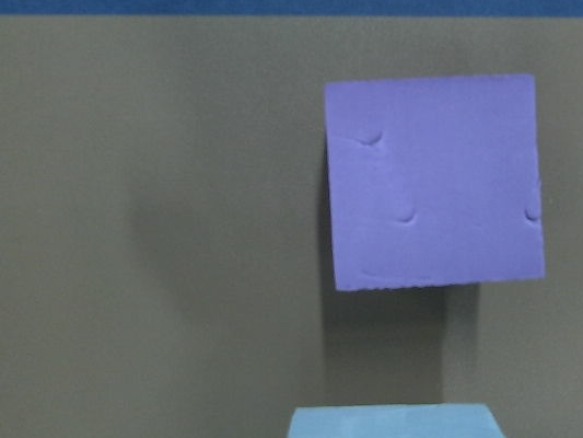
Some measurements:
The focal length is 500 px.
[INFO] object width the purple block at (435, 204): 5.8 cm.
